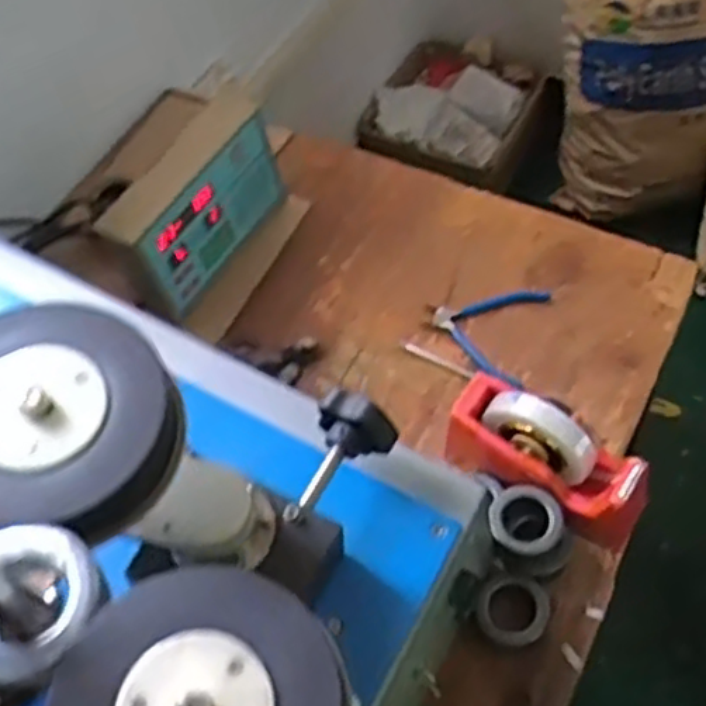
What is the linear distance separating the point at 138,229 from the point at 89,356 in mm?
466

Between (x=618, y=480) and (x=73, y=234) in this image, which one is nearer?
(x=618, y=480)

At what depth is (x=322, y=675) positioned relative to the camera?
0.41 meters

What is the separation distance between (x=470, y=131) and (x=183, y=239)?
93.2 cm

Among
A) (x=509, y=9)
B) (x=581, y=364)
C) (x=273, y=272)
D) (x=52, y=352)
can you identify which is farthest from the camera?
(x=509, y=9)

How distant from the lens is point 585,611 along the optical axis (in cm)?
79.9

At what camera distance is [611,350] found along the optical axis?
3.113 ft

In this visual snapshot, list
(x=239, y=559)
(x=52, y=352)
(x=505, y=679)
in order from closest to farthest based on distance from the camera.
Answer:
(x=52, y=352) → (x=239, y=559) → (x=505, y=679)

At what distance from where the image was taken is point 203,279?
1036 millimetres

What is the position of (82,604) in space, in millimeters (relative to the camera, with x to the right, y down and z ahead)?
(-132, 123, 438)

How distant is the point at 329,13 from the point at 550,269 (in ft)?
3.27

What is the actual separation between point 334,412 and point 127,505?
0.19 m

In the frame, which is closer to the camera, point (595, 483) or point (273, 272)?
point (595, 483)

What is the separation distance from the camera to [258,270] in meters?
1.06

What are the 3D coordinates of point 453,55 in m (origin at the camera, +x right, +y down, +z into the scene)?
(0.225, -0.660, 1.922)

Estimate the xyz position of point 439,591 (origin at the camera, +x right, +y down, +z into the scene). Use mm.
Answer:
(68, 185, 668)

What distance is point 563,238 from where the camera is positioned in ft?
3.31

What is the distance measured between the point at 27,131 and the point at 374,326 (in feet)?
2.00

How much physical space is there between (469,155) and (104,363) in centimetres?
135.4

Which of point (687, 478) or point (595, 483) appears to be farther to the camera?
point (687, 478)

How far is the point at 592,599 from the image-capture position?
0.81 meters

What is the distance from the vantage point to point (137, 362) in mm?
489

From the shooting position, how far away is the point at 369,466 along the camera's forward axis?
677 millimetres
